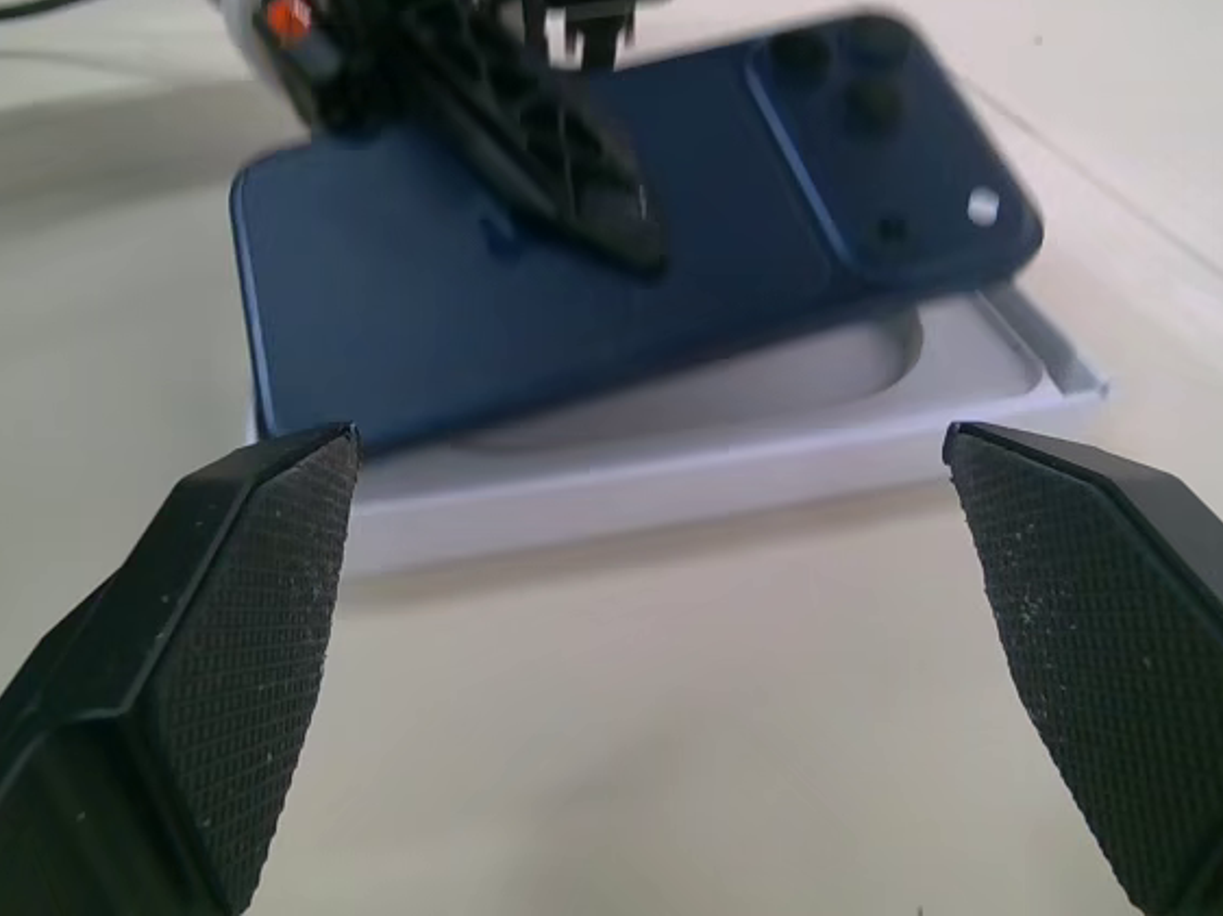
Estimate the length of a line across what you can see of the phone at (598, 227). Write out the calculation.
True size ≈ 16.0 cm
Edges: (247, 326), (977, 122)
Apparent size = √((977 − 247)² + (326 − 122)²) = 758 px
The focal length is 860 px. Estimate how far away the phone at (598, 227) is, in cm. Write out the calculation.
Distance from the camera = focal length × true size / apparent size = 860 × 16.0 / 758 = 18.2 cm
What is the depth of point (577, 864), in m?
0.126
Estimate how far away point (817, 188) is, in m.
0.177
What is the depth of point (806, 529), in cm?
17.3
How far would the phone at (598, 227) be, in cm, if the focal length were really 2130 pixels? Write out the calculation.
Distance from the camera = focal length × true size / apparent size = 2130 × 16.0 / 758 = 45.0 cm
